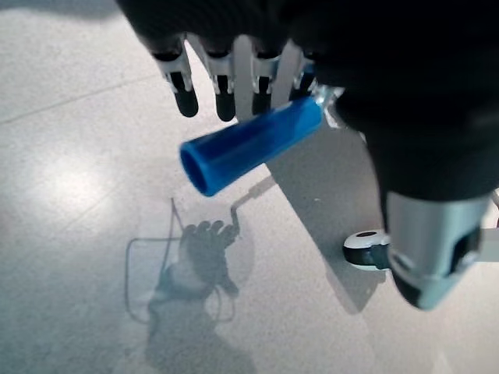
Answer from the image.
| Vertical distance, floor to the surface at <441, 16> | 41.0cm. |
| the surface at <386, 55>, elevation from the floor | 39.9cm. |
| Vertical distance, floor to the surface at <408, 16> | 40.6cm. |
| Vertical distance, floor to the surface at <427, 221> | 36.8cm. |
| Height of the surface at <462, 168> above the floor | 38.8cm. |
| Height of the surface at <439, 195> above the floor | 37.7cm. |
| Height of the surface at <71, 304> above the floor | 0.0cm. |
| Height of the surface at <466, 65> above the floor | 40.9cm. |
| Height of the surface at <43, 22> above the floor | 0.0cm. |
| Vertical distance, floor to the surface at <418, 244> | 35.8cm. |
